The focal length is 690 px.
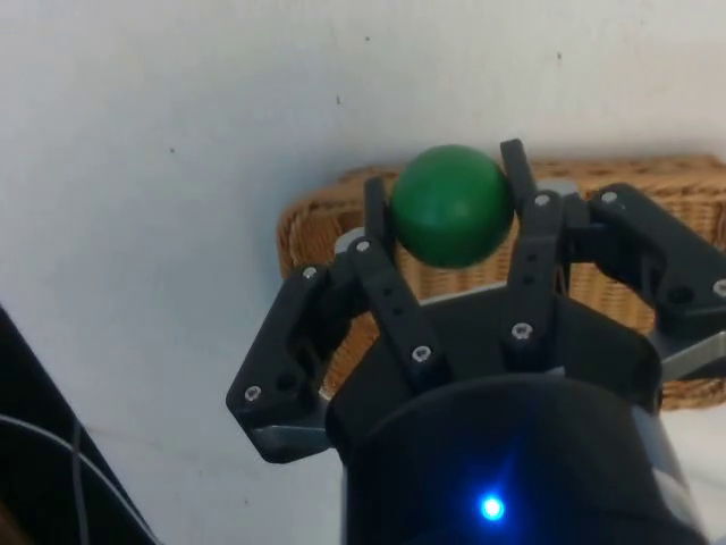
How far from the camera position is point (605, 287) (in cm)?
47.5

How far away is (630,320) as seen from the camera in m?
0.492

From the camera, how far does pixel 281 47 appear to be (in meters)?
0.388

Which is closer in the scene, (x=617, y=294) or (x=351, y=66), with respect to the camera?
(x=351, y=66)

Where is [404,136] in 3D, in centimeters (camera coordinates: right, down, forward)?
(2.4, -9.0, 41.9)

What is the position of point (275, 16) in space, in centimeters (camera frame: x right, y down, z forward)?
(-4.9, -14.6, 37.7)

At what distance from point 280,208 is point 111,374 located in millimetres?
239

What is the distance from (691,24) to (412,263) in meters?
0.212

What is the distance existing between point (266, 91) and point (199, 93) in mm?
40

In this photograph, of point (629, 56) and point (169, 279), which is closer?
point (629, 56)

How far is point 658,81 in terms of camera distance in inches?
15.12

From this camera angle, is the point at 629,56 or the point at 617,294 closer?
the point at 629,56

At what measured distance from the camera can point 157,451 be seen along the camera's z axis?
65.7 centimetres

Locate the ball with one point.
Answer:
(450, 206)

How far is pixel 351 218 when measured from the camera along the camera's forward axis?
1.451ft

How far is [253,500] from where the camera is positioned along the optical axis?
27.54 inches

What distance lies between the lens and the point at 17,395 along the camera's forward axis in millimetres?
618

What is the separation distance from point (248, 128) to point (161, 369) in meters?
0.248
